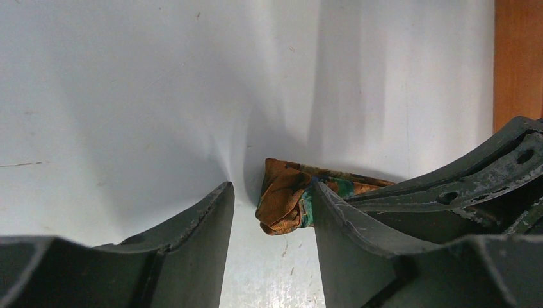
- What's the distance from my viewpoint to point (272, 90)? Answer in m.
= 0.164
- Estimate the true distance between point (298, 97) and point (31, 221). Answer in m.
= 0.145
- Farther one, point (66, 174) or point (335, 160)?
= point (335, 160)
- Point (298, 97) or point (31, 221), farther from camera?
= point (298, 97)
